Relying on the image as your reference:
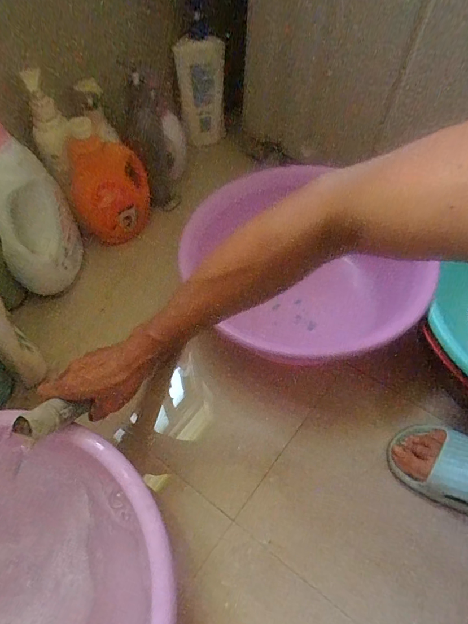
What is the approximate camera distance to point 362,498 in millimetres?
529

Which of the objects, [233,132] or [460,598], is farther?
[233,132]

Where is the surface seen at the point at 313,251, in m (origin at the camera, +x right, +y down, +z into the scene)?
(0.060, -0.045, 0.311)

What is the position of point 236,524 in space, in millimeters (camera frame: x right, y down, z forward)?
(3, 282, 503)

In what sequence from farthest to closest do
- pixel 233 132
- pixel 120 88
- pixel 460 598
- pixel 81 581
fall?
1. pixel 233 132
2. pixel 120 88
3. pixel 460 598
4. pixel 81 581

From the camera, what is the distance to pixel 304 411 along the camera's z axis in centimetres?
59.1

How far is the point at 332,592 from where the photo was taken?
1.506ft

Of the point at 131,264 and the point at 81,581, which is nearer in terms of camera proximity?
the point at 81,581

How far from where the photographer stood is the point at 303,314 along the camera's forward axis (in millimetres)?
694

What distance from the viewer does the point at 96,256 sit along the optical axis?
0.782 m

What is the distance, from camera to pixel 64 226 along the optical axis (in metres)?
0.694

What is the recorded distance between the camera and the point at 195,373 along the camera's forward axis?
597 mm

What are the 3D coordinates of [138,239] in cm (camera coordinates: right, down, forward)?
(-19.4, -14.2, 81.5)

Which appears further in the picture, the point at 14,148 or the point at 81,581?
the point at 14,148

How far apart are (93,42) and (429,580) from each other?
3.125ft

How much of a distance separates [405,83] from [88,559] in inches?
24.08

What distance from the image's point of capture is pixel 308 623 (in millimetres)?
441

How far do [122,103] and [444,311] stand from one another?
680mm

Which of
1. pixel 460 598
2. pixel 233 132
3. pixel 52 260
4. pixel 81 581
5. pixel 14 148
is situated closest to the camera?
pixel 81 581

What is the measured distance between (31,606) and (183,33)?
3.224 ft

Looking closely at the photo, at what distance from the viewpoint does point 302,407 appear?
593mm

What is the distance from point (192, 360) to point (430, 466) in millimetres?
357

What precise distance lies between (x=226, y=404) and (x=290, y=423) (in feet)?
0.330
